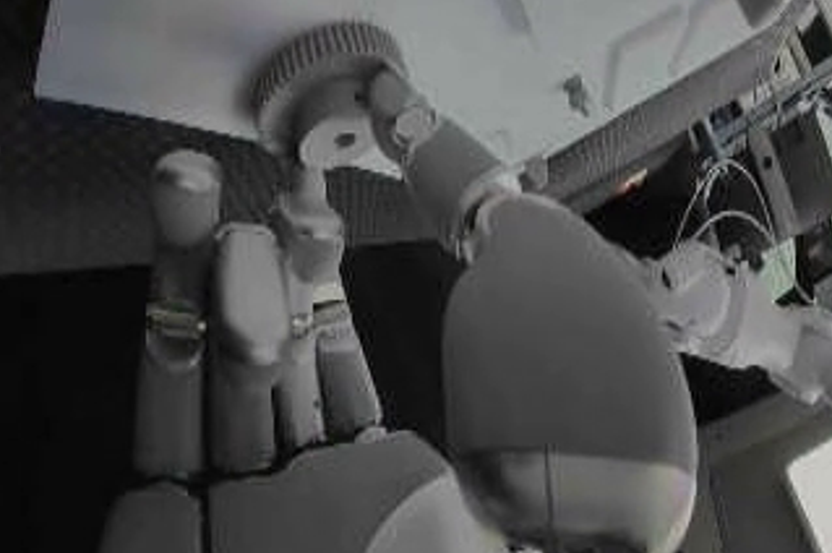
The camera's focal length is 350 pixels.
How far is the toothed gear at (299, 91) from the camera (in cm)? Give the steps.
Real size ≈ 4.8 cm
Opposite edges: (255, 124), (381, 31)
Apparent size = √((381 − 255)² + (124 − 31)²) = 157 px
Distance from the camera = focal length × real size / apparent size = 350 × 4.8 / 157 = 10.7 cm
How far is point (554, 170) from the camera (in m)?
0.433
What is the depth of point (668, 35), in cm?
16.2
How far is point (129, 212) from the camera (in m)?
0.149
